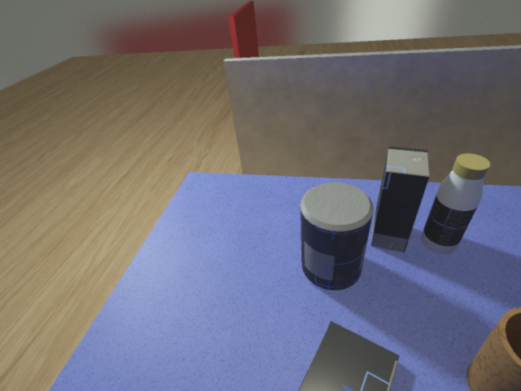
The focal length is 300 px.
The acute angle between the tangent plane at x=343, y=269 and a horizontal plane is 90 deg.
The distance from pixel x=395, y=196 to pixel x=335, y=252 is 98 mm.
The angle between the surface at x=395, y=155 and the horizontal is 0 deg.
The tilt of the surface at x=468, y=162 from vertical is 90 deg.
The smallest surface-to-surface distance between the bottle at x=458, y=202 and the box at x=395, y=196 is 20 mm.
